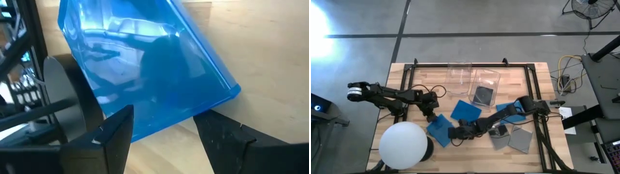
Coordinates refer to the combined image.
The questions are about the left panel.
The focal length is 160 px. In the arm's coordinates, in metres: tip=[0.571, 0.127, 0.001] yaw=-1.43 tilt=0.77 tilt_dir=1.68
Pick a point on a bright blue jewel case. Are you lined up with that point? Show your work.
Bright blue jewel case: pixel (140, 68)
Going straight down, the gripper lands at: (169, 113)
Offset right in the image ≈ -0.026 m
Offset up in the image ≈ 0.029 m
Image right, in the arm's axes = (cos(yaw), sin(yaw)) = (cos(-1.43), sin(-1.43)) = (0.140, -0.990)
Image up, in the arm's axes = (-sin(yaw), cos(yaw)) = (0.990, 0.140)
Move = offset right × image right + offset up × image up = -0.026 × (0.140, -0.990) + 0.029 × (0.990, 0.140) = (0.025, 0.030) m
New position = tip + move = (0.571, 0.127) + (0.025, 0.030) = (0.596, 0.157) m
Distance to move = √(0.025² + 0.030²) = 0.039 m
Lined up (within 0.02 m)? 0.039 ≥ 0.02, so no
